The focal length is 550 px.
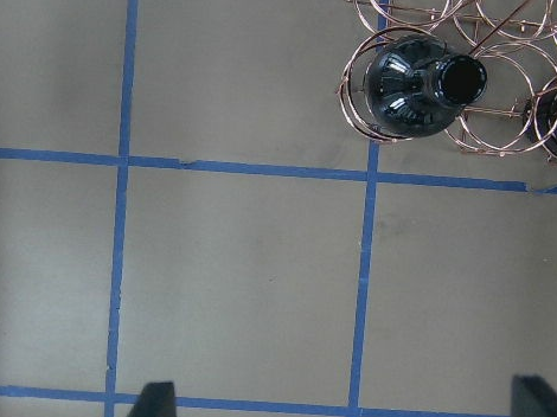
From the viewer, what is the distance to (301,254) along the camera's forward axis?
54.5cm

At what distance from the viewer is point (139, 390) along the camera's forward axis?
1.851 feet

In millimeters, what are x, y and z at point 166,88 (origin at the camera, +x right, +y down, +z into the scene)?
(-109, -117, 533)

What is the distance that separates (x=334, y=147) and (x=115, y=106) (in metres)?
0.217

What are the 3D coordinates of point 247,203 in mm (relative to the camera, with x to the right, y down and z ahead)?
(-31, -5, 542)

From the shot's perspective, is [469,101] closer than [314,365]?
Yes

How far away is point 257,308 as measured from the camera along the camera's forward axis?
552 mm

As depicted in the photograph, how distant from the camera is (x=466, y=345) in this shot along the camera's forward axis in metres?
0.550

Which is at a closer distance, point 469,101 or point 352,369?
point 469,101

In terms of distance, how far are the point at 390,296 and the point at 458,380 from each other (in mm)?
111

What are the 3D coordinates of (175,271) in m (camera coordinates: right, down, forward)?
(-0.101, 0.063, 0.551)

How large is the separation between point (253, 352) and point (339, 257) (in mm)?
129

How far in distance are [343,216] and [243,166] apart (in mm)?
110

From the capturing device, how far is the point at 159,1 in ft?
1.719

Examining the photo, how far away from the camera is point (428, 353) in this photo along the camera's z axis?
552mm

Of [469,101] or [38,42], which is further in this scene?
[38,42]

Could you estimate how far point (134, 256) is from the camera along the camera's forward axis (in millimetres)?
551

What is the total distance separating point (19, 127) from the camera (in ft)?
1.775

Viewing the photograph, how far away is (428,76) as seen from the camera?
0.299 m

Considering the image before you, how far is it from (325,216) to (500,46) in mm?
238

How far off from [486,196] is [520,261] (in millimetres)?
75
